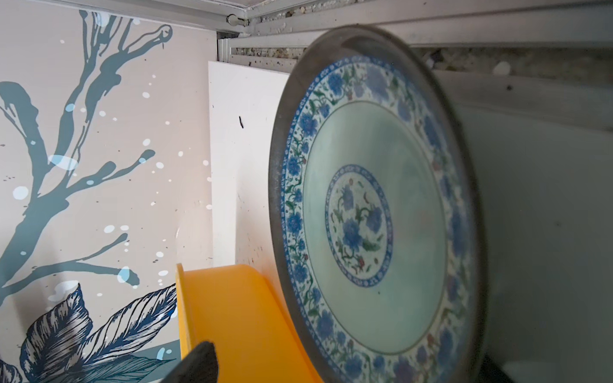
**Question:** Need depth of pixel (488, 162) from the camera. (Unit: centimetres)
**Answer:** 7.9 centimetres

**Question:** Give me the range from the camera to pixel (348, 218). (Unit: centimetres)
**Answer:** 14.2 centimetres

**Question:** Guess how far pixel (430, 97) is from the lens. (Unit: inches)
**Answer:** 2.9 inches

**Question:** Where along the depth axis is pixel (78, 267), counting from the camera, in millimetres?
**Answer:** 517 millimetres

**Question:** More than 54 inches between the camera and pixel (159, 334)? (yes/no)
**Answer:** no

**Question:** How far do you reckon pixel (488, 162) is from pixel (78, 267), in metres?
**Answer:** 0.620 metres

